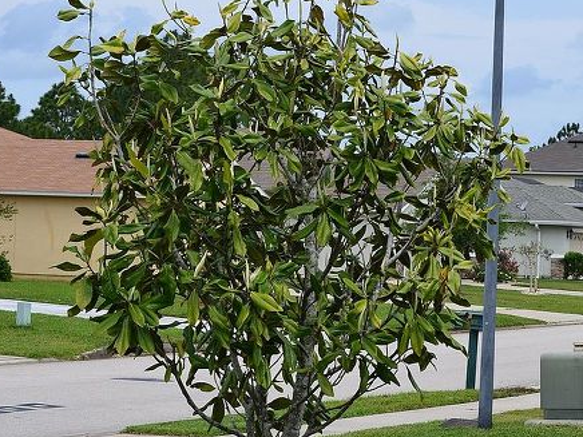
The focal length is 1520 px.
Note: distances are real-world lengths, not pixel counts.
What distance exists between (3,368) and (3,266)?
2080 cm

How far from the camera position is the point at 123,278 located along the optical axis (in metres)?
7.41

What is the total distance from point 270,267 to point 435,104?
1472mm

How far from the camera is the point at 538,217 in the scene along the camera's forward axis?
236 ft

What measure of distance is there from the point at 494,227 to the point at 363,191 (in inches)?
348

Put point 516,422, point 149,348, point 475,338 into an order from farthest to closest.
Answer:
point 475,338
point 516,422
point 149,348

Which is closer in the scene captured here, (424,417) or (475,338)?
(424,417)

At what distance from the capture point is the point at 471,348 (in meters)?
22.9

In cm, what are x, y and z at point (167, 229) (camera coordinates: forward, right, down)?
(732, -60, 5)

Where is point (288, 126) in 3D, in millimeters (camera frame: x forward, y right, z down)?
(7610, -17, -463)

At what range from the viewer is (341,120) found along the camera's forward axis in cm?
760

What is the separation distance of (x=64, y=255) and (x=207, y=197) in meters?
42.7

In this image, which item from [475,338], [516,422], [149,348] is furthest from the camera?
[475,338]

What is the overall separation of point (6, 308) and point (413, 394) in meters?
17.6

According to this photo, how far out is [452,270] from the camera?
25.1 ft

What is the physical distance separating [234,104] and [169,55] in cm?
69

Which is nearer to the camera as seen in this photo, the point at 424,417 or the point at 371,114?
the point at 371,114

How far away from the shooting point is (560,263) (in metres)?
73.4

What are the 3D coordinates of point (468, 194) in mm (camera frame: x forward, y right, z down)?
(7955, 932, -127)

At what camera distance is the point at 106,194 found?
7.84 metres

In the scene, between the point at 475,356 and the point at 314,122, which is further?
the point at 475,356

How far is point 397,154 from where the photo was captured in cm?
784

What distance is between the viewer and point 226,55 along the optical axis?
794cm
